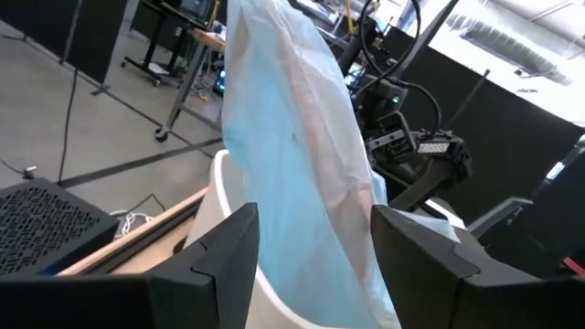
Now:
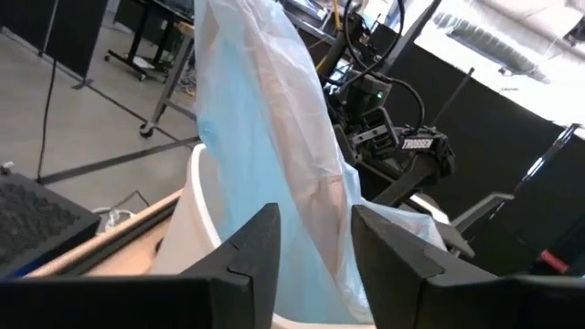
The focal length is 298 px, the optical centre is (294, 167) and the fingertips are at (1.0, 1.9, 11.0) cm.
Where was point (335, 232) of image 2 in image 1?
[361, 238]
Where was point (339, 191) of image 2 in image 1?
[367, 198]
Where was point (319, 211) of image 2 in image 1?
[348, 218]
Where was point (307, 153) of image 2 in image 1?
[339, 163]
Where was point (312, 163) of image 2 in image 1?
[343, 172]
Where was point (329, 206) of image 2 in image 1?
[358, 212]
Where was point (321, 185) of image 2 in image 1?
[350, 192]
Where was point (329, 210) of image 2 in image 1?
[358, 217]
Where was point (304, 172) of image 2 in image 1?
[335, 180]
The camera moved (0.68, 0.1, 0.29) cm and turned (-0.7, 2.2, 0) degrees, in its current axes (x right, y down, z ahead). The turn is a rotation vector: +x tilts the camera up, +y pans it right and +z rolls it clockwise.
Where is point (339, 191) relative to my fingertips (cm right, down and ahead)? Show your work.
Same point in image 1: (367, 198)
Lens distortion: small
Without the rotation = (367, 198) rotated by (0.7, -2.2, 0) degrees = (355, 194)
Shift in x = 355 - 339 = 16 px
Pixels from centre = 355 - 294 = 61 px
Depth = (focal length · move right - pixels from centre · move ahead) / shift = (298 · 0.68 - 61 · 0.29) / 16 = (202.64 - 17.69) / 16 = 184.95 / 16 = 11.6 cm
Right of the camera = (x - centre x) · depth / focal length = (339 - 294) · 11.6 / 298 = 1.8 cm
Down from the camera = (y - centre y) · depth / focal length = (191 - 167) · 11.6 / 298 = 0.9 cm
From the fingertips = (right, down, depth) - fingertips = (1.8, 0.9, 11.6) - (1.0, 1.9, 11.0) = (0.8, -1.0, 0.6) cm
Would the fingertips close on that exact spot? maybe
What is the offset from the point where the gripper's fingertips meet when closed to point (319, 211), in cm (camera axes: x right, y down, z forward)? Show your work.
Same point in image 1: (348, 218)
Lens distortion: small
Without the rotation = (348, 218) rotated by (0.7, -2.2, 0) degrees = (336, 214)
Shift in x = 336 - 319 = 17 px
Pixels from centre = 336 - 294 = 42 px
Depth = (focal length · move right - pixels from centre · move ahead) / shift = (298 · 0.68 - 42 · 0.29) / 17 = (202.64 - 12.18) / 17 = 190.46 / 17 = 11.2 cm
Right of the camera = (x - centre x) · depth / focal length = (319 - 294) · 11.2 / 298 = 0.9 cm
Down from the camera = (y - centre y) · depth / focal length = (211 - 167) · 11.2 / 298 = 1.7 cm
From the fingertips = (right, down, depth) - fingertips = (0.9, 1.7, 11.2) - (1.0, 1.9, 11.0) = (-0.1, -0.2, 0.2) cm
Would the fingertips close on that exact spot? yes
